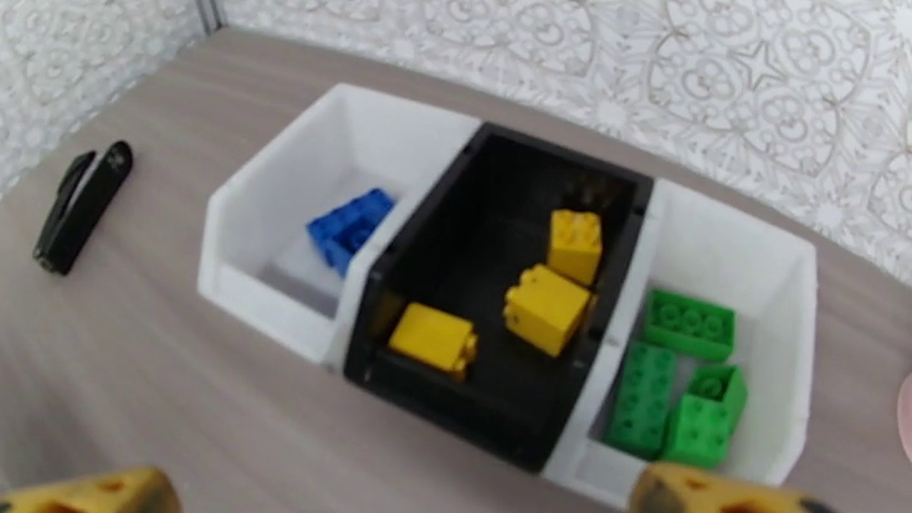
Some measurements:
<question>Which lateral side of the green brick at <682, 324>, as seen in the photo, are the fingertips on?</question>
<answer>left</answer>
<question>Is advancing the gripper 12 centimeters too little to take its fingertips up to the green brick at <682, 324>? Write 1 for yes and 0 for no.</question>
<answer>1</answer>
